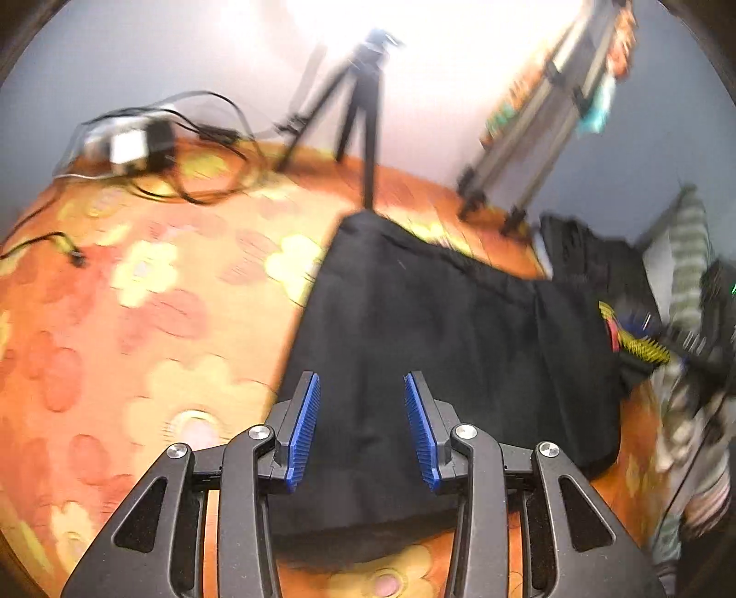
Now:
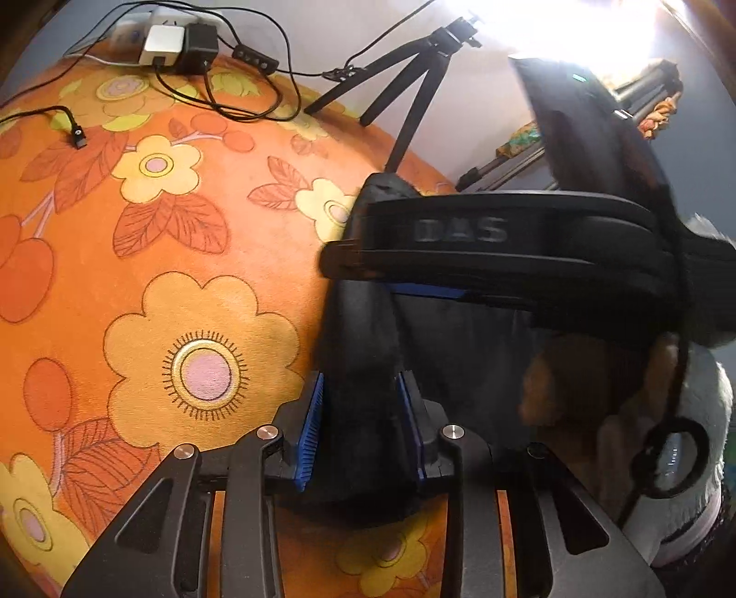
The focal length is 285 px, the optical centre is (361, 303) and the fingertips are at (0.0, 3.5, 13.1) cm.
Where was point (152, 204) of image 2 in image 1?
[143, 305]
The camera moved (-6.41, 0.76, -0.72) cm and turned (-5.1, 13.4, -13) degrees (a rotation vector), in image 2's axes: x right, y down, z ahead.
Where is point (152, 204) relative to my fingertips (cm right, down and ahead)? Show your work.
Match in image 1: (143, 305)
Lens distortion: too large to triangulate
Depth by eye ≈ 12.8 cm
Right of the camera ≈ -12.5 cm
Down from the camera ≈ -5.8 cm
Offset = (right, down, depth) - fingertips = (-12.5, -5.8, 12.8) - (0.0, 3.5, 13.1) = (-12.5, -9.3, -0.3) cm
Is that point where the fingertips would close? no
